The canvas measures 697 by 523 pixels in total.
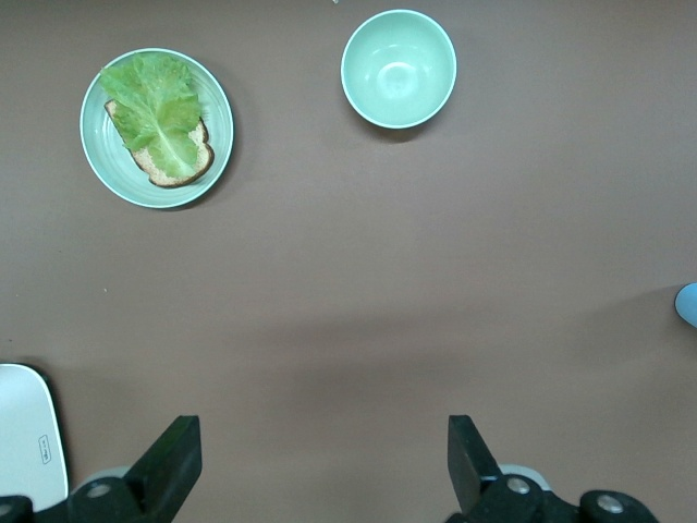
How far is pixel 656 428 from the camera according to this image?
584 millimetres

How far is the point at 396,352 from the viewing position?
58.4 centimetres

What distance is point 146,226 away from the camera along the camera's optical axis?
1.886 ft

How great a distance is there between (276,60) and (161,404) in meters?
0.50

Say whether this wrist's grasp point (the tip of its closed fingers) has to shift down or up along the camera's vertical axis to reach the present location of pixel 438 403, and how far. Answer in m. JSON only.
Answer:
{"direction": "down", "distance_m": 0.130}

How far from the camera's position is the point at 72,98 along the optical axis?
55.9 centimetres

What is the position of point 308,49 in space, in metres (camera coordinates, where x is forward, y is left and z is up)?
(0.543, 0.056, 0.280)

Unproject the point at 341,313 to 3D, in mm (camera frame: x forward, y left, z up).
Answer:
(580, 14, -65)

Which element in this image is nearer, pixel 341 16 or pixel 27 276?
pixel 341 16

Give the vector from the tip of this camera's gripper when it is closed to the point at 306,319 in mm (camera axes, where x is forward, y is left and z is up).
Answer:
(418, 52, -12)

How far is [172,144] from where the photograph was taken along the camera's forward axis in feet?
1.71

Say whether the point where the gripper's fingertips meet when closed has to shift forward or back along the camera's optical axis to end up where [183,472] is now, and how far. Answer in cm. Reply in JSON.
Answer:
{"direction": "back", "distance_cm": 2.9}

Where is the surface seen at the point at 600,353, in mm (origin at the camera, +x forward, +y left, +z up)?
(575, -341, -120)

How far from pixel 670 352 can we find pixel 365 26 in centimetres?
58.6

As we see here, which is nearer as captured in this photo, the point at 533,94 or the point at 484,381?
the point at 533,94

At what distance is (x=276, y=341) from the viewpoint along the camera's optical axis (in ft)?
1.93

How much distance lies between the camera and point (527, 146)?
0.55 meters

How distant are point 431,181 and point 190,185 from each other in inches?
12.60

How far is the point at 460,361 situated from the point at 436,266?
0.448ft

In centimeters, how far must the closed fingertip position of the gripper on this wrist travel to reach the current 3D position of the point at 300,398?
45.3

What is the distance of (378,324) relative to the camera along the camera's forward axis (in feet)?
1.90

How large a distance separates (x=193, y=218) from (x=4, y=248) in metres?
0.27

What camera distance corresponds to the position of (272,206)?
1.859ft

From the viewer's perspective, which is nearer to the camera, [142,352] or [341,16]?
[341,16]

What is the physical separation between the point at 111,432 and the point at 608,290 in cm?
72.8
